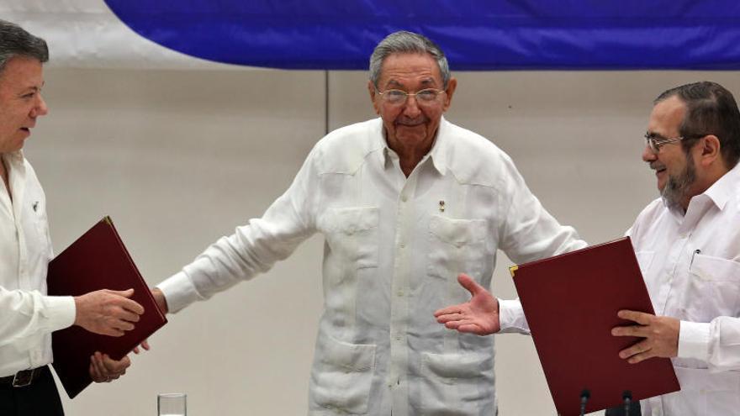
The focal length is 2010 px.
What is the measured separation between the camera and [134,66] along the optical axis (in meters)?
7.00

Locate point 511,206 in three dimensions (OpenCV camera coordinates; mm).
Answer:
(366, -4, 5187)

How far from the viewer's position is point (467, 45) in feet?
22.4

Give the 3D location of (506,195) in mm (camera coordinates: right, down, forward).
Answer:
(352, -32, 5172)

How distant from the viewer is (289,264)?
759 centimetres

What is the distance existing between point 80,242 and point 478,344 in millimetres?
1034

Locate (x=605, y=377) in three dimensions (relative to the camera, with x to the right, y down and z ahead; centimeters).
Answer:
(51, 37, 432)

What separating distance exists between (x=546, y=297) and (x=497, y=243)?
971 millimetres

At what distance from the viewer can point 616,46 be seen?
6.82 meters

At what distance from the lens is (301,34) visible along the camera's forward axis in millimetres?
6875

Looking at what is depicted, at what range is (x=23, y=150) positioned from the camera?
24.0ft

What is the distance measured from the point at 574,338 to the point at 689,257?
1.12 ft

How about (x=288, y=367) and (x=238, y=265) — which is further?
(x=288, y=367)

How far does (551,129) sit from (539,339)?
318 centimetres

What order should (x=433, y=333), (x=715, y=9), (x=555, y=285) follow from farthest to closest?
1. (x=715, y=9)
2. (x=433, y=333)
3. (x=555, y=285)

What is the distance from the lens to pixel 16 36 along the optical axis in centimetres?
464

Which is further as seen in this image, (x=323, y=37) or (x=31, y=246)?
(x=323, y=37)

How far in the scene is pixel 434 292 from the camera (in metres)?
5.00

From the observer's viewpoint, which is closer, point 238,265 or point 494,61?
point 238,265

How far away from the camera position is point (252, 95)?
24.4ft

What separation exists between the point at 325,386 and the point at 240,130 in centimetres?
255

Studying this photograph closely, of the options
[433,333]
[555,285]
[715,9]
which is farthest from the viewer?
[715,9]

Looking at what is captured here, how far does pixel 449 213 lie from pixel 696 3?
6.88 feet
